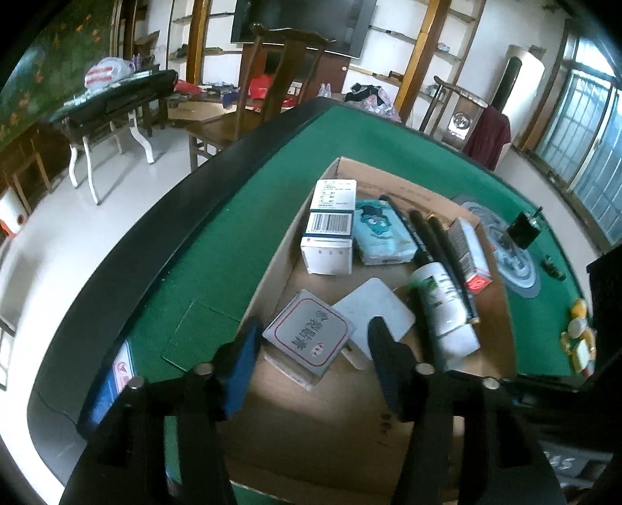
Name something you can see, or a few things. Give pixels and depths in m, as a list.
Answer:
- white bottle (447, 311): 0.148 m
- open cardboard box (502, 311): 0.167 m
- green table (233, 218): 0.207 m

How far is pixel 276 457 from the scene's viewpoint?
10.0 centimetres

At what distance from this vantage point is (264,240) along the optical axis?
198 mm

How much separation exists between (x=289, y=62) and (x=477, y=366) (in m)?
0.973

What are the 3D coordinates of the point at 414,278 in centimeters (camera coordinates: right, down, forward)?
(7.9, 1.1, 17.2)

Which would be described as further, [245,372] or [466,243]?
[466,243]

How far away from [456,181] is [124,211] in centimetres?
157.4

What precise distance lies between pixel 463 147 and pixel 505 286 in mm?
1190

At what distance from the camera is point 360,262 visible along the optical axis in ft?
0.646

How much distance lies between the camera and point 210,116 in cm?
169.0

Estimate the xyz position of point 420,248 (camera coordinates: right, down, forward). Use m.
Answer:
(0.102, -0.014, 0.208)

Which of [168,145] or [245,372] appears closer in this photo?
[245,372]

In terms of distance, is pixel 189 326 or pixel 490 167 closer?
pixel 189 326

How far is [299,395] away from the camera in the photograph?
126 mm

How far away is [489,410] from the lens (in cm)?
4.7

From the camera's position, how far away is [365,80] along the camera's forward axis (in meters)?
1.603

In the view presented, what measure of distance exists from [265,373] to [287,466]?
5.9 cm

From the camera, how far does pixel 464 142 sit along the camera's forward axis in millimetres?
996
